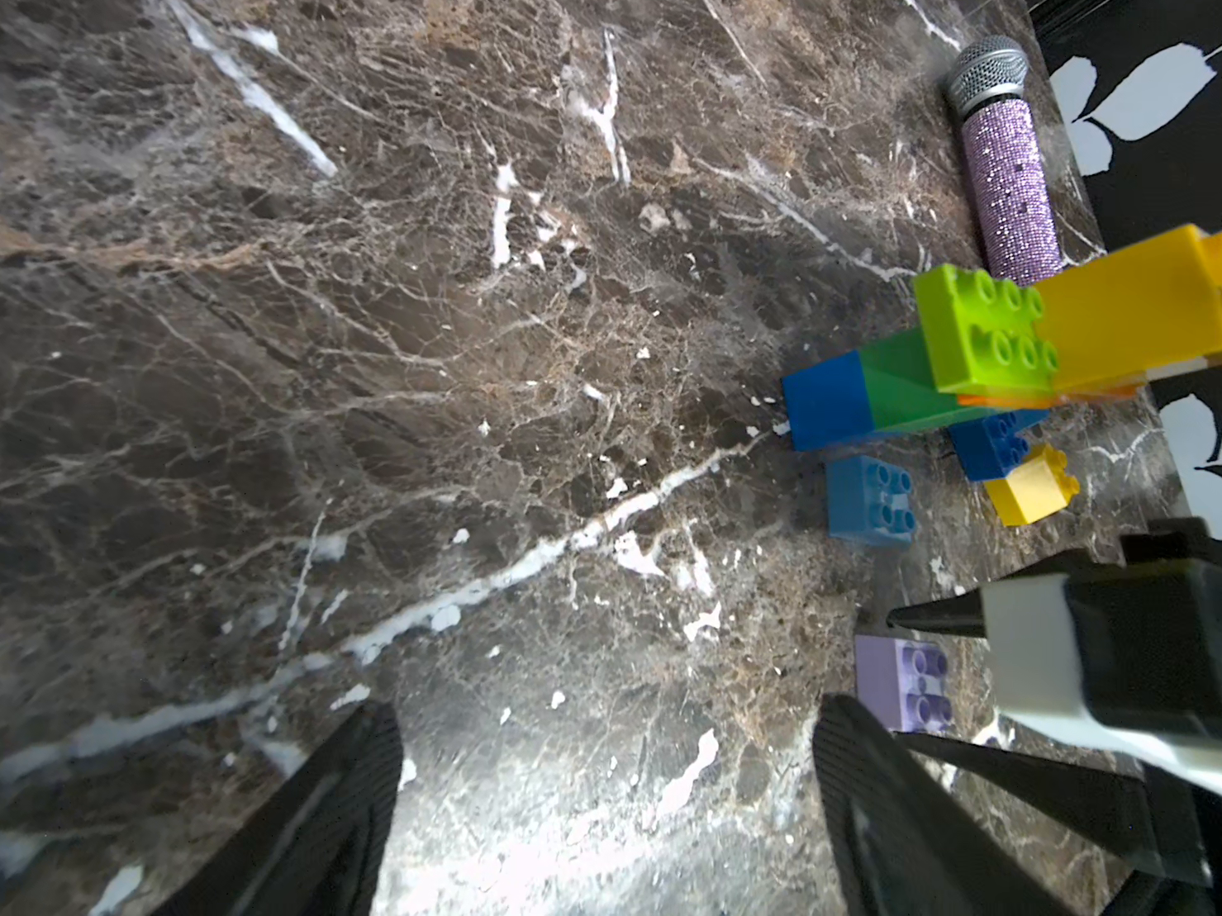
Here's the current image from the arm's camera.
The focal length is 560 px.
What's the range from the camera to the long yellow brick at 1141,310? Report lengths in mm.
It's 150 millimeters away.
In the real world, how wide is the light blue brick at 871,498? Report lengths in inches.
About 1.4 inches.
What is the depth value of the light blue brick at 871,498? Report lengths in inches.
9.3 inches, roughly.
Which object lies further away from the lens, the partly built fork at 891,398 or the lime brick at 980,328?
the partly built fork
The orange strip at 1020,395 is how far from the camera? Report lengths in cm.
Somewhere near 16.5 centimeters.
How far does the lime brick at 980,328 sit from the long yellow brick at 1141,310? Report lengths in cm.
Best guess: 4.4 centimeters.
